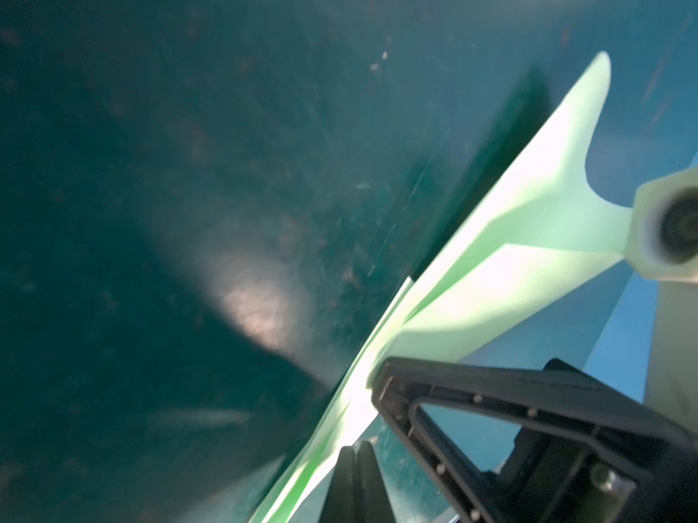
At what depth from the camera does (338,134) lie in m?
0.066

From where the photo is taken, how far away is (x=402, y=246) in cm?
9.2

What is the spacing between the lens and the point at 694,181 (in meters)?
0.085

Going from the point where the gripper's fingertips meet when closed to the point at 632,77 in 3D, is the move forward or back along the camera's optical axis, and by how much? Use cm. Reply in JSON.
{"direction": "forward", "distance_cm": 6.4}

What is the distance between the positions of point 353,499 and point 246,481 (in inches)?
1.54

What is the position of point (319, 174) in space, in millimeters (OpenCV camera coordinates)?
(-7, -18, 67)

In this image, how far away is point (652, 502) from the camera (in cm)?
7.0

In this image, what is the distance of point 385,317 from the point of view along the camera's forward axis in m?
0.099

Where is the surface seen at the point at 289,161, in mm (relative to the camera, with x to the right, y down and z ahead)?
(-12, -19, 62)

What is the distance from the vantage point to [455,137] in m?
0.089

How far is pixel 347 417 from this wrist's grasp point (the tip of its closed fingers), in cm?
1.4

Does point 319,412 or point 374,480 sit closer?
point 374,480

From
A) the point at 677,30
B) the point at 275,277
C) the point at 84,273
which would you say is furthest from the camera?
the point at 677,30

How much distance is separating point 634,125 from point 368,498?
0.249m

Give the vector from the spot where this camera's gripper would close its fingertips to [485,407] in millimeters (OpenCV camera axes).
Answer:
(44, -10, 2)

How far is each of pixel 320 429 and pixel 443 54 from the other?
0.111 meters

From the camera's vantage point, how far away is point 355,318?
9.0cm

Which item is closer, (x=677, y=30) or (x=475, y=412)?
(x=475, y=412)

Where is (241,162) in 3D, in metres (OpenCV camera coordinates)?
(-0.020, -0.017, 0.057)

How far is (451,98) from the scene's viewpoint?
8.3cm

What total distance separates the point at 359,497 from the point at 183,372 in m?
0.048

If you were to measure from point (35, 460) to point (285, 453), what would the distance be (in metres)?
0.059

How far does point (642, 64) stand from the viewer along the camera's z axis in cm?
15.8

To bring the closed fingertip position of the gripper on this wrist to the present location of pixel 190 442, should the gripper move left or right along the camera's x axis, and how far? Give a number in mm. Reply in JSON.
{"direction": "left", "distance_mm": 40}

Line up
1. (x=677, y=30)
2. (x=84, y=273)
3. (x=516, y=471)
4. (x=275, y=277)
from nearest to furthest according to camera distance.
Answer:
(x=84, y=273) → (x=275, y=277) → (x=516, y=471) → (x=677, y=30)

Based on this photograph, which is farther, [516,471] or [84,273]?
[516,471]
